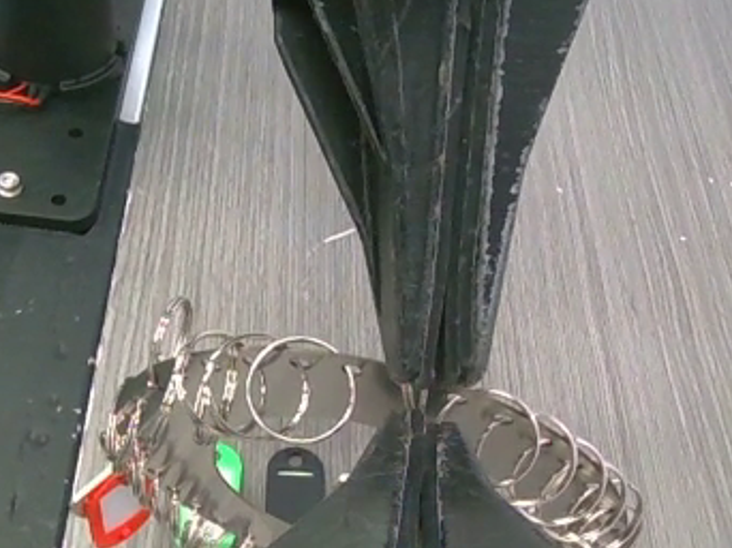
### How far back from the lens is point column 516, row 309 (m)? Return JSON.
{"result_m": 0.396}

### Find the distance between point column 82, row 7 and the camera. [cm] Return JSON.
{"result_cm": 37.7}

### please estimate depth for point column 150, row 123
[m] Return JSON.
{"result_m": 0.421}

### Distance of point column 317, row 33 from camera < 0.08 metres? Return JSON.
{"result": false}

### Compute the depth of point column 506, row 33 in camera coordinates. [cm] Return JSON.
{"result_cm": 12.1}

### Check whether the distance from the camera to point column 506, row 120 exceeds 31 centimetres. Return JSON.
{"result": false}

